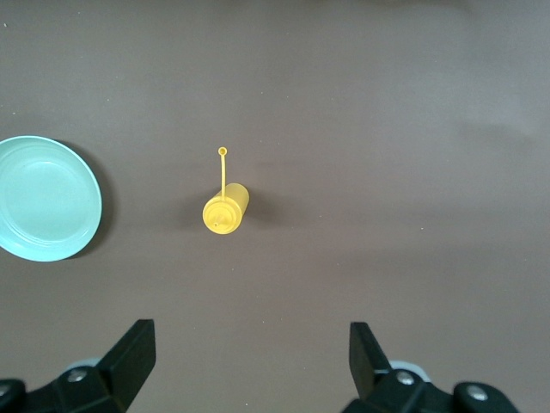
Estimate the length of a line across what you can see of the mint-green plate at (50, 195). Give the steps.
Physical size ~ 19.3 cm
Edges: (50, 139), (50, 261)
Apparent size = 261 - 139 = 122 px
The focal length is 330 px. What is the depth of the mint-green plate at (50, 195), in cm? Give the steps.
Depth = focal length * physical size / apparent size = 330 * 19.3 / 122 = 52.2 cm
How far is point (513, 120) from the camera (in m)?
0.52
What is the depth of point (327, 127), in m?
0.52
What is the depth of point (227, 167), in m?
0.53
